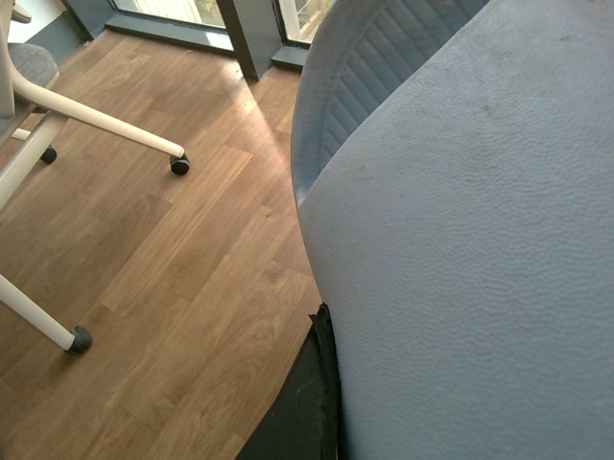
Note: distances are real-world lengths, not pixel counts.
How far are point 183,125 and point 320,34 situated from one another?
1110 mm

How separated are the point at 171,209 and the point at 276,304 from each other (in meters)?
0.390

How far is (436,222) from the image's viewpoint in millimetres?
64

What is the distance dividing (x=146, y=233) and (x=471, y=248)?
94.9 cm

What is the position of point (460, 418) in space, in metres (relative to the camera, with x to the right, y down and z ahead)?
(0.025, 0.029, 0.061)

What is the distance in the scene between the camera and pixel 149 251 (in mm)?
884

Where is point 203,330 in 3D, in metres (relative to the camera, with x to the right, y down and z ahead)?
(-0.202, 0.186, 0.752)

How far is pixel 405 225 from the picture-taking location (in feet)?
0.221

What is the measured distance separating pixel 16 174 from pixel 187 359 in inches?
17.51

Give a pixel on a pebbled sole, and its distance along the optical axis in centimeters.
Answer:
[460,268], 6.2 centimeters

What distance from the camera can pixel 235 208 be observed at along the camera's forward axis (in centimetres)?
91.3

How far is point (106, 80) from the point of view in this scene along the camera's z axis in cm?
130.9

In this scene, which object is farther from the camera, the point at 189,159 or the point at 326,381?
the point at 189,159

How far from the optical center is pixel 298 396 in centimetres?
6.5

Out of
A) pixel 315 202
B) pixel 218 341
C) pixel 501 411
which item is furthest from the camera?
pixel 218 341

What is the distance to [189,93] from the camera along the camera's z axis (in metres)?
1.194

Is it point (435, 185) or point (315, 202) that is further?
point (315, 202)

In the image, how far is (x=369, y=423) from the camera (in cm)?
6.7
